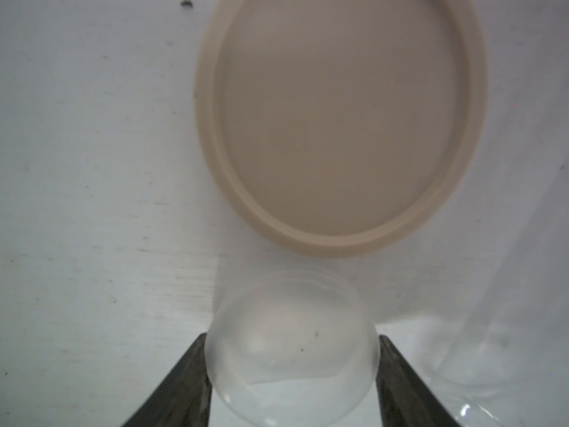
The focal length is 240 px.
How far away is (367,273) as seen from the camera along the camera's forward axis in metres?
0.097

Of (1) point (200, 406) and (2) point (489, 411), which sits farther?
(2) point (489, 411)

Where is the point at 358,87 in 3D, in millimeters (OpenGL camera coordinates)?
(23, 36, -73)

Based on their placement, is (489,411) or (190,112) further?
(489,411)

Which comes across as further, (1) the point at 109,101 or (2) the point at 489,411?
(2) the point at 489,411

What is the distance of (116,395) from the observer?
0.117 meters

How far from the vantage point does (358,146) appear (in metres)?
0.078

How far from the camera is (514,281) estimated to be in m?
0.094

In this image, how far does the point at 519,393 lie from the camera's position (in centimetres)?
11.0

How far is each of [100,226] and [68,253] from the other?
1.8 cm

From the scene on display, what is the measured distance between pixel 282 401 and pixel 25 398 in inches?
5.04

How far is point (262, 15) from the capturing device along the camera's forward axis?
0.069m

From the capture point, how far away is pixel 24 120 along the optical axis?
3.28 inches

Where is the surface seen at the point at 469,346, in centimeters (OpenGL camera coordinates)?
(8.4, -5.6, -10.4)

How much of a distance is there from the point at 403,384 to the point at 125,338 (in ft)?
0.367

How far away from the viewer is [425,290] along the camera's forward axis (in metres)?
0.098

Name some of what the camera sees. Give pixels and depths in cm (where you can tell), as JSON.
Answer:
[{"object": "whitish translucent lid", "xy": [290, 325]}, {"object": "tan lid", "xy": [342, 125], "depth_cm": 7.6}]

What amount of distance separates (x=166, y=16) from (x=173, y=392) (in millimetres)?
103
